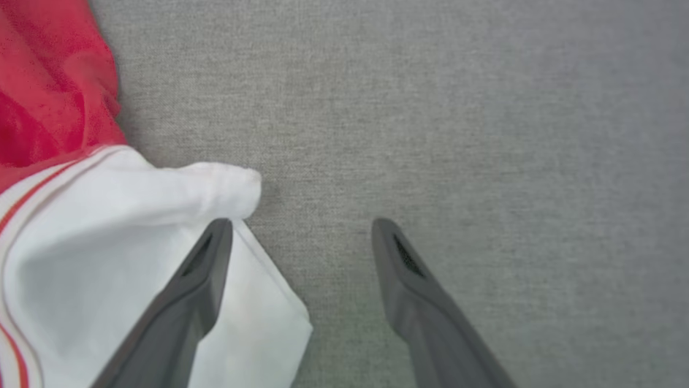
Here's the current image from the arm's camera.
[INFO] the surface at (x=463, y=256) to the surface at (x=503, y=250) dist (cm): 1.6
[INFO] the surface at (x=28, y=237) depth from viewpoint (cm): 8.8
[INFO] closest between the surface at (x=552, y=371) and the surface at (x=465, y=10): surface at (x=552, y=371)
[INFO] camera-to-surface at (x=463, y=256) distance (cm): 14.3
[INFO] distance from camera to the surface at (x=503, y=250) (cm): 14.5
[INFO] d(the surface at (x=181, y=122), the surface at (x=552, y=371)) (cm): 17.5
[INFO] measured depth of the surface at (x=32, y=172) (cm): 9.9
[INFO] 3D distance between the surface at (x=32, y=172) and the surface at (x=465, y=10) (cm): 19.3
